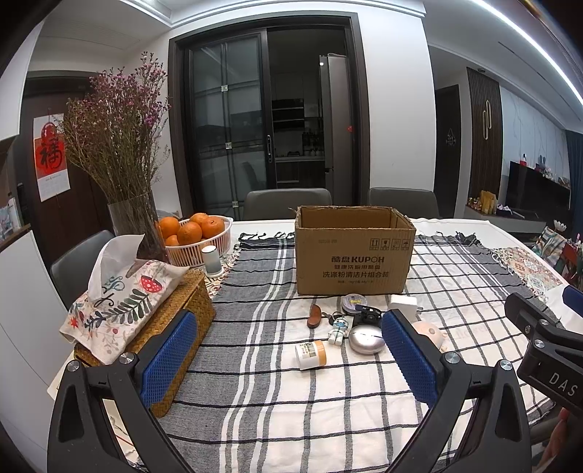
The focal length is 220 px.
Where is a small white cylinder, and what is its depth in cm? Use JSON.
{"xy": [213, 266], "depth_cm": 53.8}
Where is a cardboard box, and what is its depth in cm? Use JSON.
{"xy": [359, 250], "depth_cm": 39.5}
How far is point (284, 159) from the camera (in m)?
3.360
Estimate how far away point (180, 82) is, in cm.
133.4
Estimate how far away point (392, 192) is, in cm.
90.5
